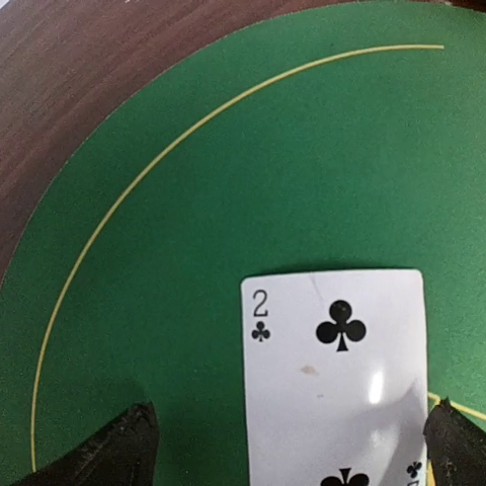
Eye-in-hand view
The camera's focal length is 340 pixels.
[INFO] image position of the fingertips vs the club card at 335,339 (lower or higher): lower
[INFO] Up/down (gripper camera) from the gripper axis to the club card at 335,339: up
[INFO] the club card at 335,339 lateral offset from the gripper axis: right by 1.3 cm
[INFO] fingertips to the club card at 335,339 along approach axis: 1.9 cm
